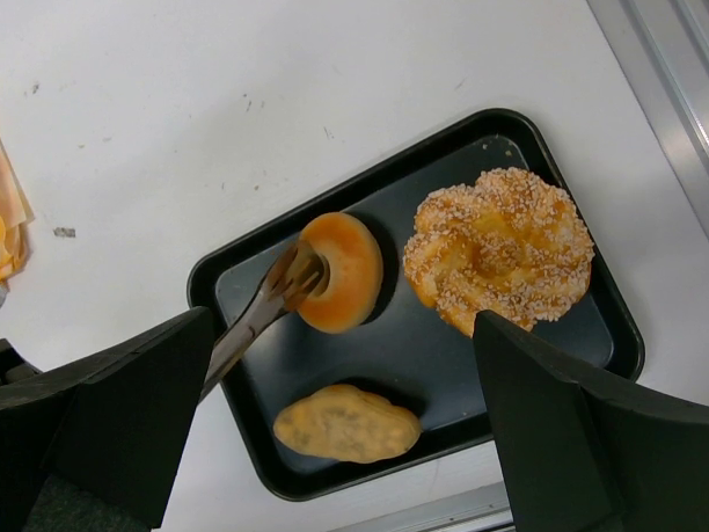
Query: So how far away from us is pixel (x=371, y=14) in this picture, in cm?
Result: 39.4
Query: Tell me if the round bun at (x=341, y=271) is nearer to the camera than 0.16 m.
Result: No.
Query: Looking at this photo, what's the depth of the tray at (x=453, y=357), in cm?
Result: 38.3
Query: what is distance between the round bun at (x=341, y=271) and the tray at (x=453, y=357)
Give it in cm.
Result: 12.0
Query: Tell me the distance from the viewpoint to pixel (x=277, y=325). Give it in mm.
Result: 429
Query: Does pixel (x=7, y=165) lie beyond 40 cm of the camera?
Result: Yes.
